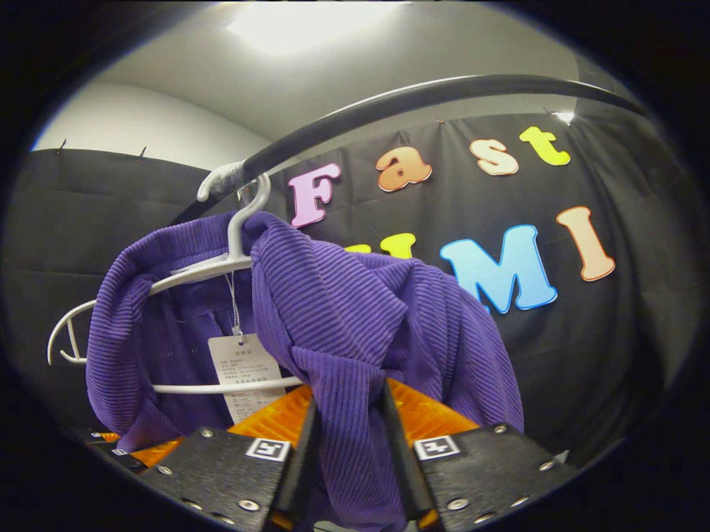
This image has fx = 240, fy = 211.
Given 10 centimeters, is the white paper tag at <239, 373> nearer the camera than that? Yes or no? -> no
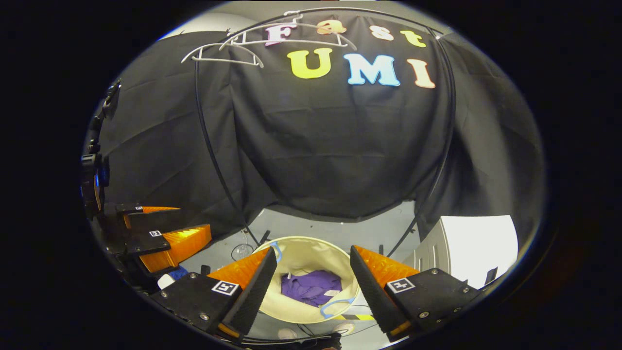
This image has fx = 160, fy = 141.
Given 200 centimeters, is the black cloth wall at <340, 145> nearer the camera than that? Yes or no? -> yes
